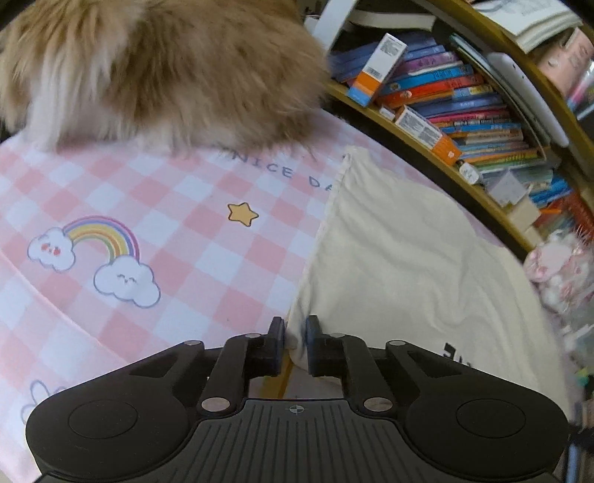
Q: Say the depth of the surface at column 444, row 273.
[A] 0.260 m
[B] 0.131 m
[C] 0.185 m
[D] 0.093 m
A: A
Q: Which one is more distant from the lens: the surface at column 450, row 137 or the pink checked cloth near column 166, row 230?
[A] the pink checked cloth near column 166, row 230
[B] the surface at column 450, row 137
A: B
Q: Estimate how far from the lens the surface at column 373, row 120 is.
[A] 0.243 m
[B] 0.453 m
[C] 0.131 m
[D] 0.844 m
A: B
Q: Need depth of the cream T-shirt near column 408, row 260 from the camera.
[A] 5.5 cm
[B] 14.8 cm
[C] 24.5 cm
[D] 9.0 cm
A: C
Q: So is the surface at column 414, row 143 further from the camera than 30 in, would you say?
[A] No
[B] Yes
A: A
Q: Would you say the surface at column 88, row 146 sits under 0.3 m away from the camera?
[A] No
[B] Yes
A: B
